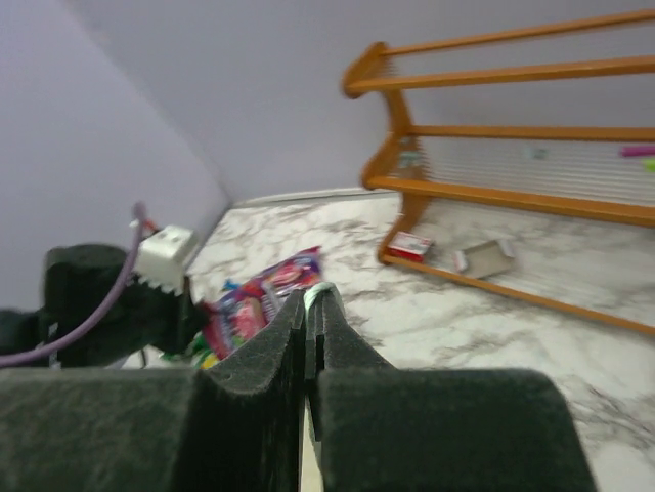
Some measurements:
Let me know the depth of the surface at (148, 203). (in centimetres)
Estimated at 90.4 cm.
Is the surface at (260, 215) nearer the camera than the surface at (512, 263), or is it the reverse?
I'd say the surface at (512, 263).
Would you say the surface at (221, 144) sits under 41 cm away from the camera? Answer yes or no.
No
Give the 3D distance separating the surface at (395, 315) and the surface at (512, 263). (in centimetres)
approx 18.6 cm
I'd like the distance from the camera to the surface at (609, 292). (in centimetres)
50.7 cm or so.
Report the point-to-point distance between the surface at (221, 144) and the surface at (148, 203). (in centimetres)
The distance is about 21.5 cm.
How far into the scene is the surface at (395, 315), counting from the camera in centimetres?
It's roughly 62.2 cm from the lens.
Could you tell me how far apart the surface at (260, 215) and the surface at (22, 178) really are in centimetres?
Somewhere around 46.9 cm.
